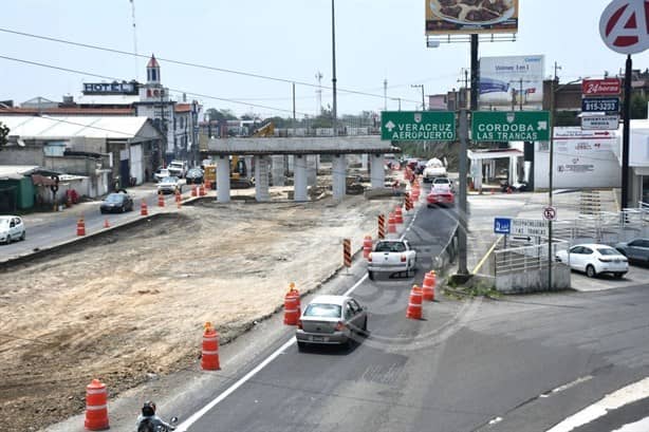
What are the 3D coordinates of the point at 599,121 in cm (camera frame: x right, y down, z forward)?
(1334, -456, 3984)

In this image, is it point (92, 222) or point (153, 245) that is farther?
point (92, 222)

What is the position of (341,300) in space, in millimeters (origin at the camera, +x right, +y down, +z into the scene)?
(440, 2132, 20734)

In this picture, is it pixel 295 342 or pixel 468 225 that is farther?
pixel 468 225

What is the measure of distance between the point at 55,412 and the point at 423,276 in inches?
743

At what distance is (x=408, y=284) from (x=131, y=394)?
15.6 m

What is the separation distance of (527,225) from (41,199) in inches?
1478

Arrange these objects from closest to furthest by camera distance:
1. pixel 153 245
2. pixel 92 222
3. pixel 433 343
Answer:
1. pixel 433 343
2. pixel 153 245
3. pixel 92 222

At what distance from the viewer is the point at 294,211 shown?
2331 inches

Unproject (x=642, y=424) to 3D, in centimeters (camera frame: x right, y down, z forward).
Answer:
(566, 371, 1466)

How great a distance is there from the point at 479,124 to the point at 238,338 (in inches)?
526

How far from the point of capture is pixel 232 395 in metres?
16.3

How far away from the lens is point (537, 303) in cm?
2731

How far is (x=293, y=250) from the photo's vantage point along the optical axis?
41375mm

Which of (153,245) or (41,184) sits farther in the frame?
(41,184)

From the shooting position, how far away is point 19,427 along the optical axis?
14953mm

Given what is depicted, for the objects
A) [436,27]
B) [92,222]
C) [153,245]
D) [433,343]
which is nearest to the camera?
[433,343]

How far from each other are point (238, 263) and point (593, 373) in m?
22.1

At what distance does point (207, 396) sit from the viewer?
53.5ft

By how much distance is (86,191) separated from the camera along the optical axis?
6869 cm

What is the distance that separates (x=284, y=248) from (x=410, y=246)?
8.26m

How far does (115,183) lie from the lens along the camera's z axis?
259 feet

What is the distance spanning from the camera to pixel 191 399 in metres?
16.1
